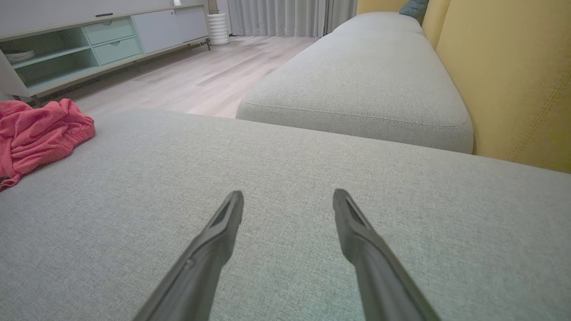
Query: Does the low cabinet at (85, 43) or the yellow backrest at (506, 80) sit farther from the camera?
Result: That would be the low cabinet.
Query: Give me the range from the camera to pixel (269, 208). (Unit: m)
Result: Somewhere near 0.211 metres.
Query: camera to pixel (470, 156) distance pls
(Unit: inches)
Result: The depth is 11.5 inches.
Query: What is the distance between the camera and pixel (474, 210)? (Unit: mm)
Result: Roughly 198 millimetres.
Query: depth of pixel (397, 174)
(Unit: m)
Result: About 0.246 metres from the camera.
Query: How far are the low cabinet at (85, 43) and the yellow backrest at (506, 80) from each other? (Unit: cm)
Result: I get 246.5 centimetres.
